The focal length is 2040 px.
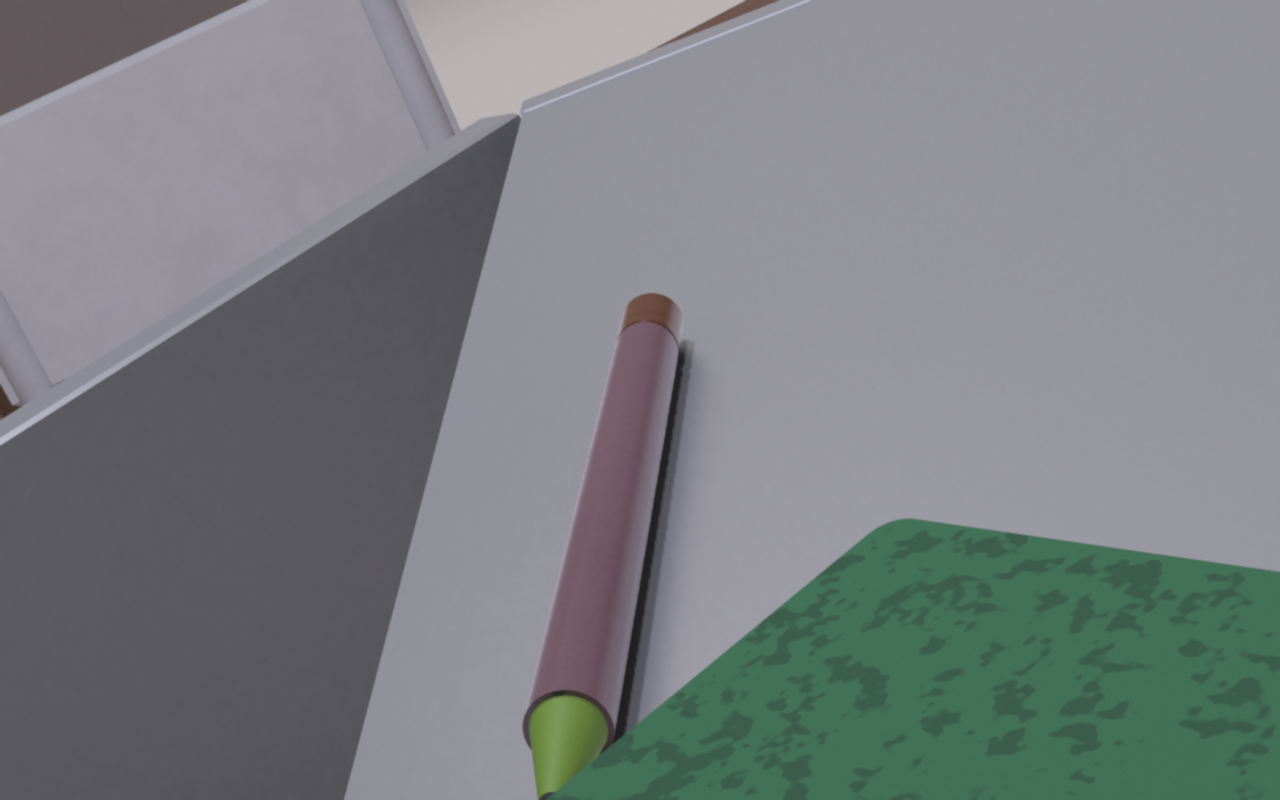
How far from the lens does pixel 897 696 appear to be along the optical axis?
14.3 centimetres

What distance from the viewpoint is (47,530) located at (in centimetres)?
40.8

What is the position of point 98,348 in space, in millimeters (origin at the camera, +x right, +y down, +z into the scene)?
(-426, -41, 1603)

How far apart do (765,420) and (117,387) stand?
0.200 meters

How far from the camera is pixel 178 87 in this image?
159.0cm

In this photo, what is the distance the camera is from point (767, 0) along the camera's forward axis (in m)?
5.145

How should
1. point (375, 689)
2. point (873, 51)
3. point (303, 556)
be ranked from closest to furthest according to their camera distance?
point (375, 689), point (873, 51), point (303, 556)

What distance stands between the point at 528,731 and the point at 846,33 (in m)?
0.265

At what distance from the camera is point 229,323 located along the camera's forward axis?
43.7cm

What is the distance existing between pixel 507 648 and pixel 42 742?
20.9 cm

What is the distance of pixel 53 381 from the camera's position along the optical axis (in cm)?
159.4

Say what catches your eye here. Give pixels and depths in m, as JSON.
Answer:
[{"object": "pen", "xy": [604, 552], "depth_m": 0.223}]

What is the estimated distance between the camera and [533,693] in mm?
200

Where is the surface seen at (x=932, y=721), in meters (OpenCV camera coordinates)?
(0.020, 0.022, 0.138)

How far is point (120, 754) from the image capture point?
1.373 ft

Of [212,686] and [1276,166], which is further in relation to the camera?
[212,686]

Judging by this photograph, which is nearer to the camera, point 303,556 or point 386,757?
point 386,757

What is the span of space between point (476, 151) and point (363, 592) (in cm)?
10.8
